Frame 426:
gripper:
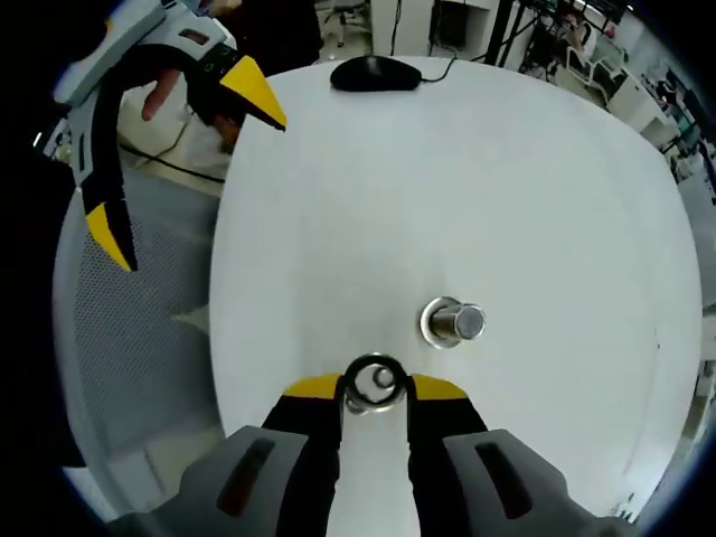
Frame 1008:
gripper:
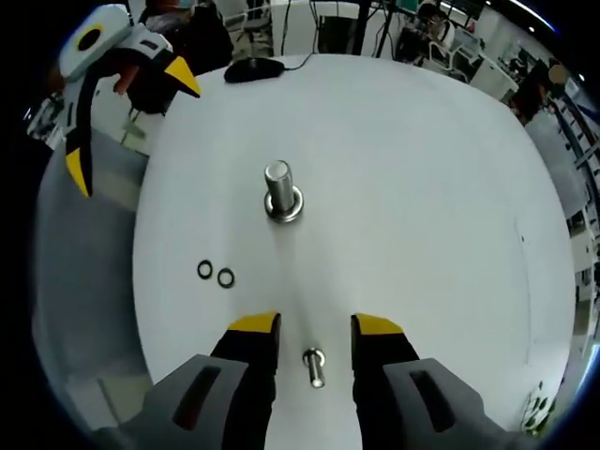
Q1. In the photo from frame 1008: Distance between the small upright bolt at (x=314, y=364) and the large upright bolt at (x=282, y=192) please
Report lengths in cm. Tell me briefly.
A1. Roughly 13.7 cm.

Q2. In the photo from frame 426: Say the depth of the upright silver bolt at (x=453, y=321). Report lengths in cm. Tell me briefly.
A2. About 10.7 cm.

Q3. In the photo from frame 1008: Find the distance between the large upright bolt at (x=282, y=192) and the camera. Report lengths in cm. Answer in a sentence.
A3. The camera is 14.5 cm from the large upright bolt at (x=282, y=192).

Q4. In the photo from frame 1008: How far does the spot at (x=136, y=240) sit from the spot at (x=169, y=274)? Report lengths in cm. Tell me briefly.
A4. About 7.7 cm.

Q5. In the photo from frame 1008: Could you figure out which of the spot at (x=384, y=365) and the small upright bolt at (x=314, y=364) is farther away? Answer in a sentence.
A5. I think the small upright bolt at (x=314, y=364).

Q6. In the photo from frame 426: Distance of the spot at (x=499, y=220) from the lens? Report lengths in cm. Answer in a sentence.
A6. It's about 18.2 cm away.

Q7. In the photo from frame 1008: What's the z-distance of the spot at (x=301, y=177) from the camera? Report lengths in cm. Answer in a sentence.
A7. It's 20.6 cm away.

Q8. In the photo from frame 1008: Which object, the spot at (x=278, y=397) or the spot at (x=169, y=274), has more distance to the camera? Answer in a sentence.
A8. The spot at (x=169, y=274) is deeper.

